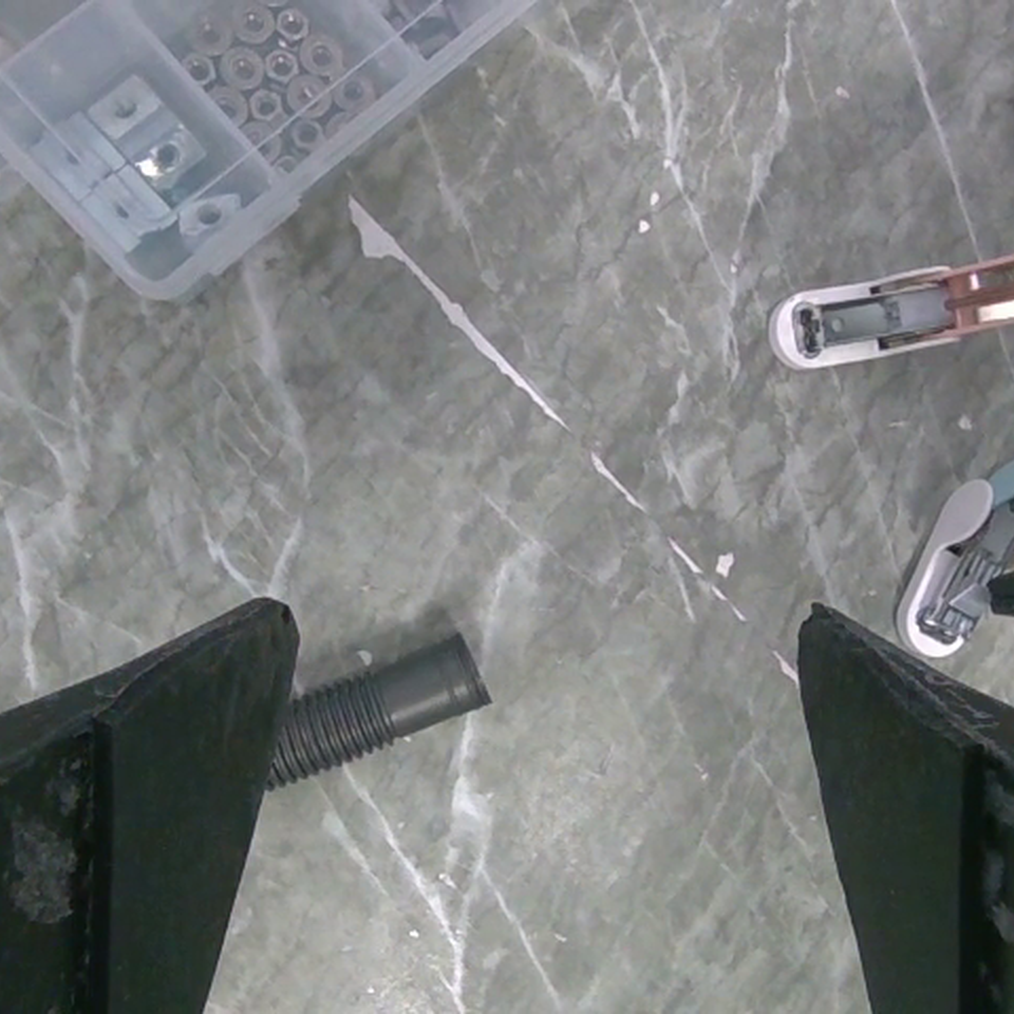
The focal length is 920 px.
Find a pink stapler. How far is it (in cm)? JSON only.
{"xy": [953, 307], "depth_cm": 32.1}
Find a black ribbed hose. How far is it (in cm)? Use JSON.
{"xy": [372, 708], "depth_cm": 27.7}
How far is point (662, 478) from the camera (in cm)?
32.1
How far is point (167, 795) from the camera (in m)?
0.10
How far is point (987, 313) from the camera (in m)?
0.31
